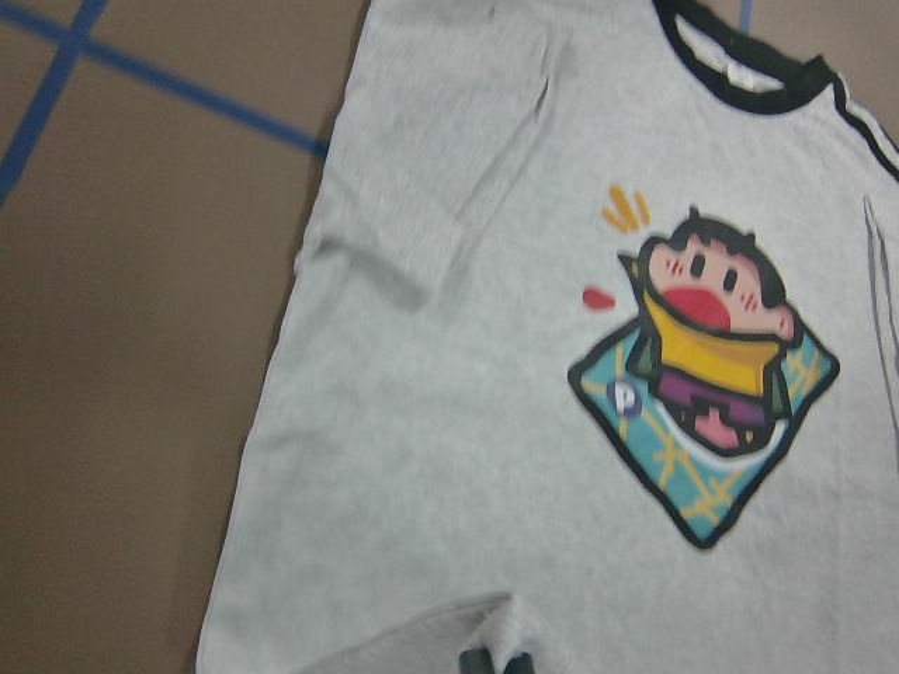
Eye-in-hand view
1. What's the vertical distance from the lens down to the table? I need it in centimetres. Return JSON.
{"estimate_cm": 32.9}
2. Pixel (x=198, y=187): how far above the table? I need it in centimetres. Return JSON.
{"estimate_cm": 0.0}
